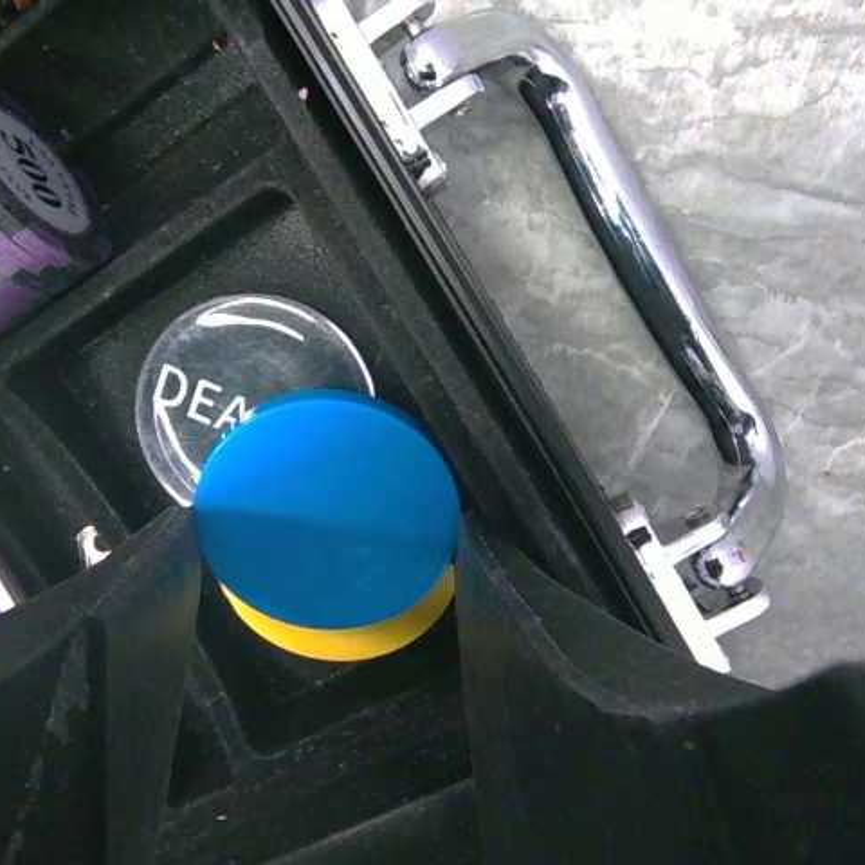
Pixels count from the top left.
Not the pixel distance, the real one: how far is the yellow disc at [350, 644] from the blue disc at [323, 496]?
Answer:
My estimate is 0.04 m.
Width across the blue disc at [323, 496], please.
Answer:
About 0.05 m, judging by the image.
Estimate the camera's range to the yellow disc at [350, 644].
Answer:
0.16 m from the camera.
